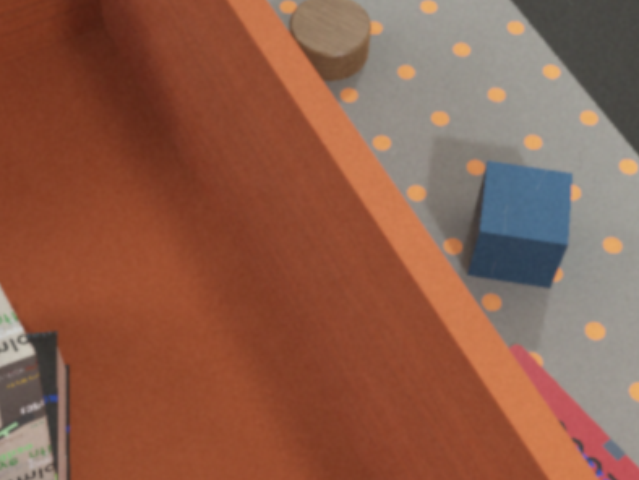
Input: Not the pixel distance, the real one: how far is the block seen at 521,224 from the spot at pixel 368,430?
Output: ~5 inches
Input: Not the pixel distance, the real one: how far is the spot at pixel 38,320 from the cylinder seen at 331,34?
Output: ~8 inches
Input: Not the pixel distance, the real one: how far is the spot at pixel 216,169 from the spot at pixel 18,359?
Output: ~6 inches
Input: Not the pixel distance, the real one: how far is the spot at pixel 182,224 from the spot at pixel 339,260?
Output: ~6 inches
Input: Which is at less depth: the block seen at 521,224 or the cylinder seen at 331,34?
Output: Should be the block.
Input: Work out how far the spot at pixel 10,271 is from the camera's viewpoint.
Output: Approximately 21 inches.
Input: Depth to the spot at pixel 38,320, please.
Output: I'd say 20 inches.
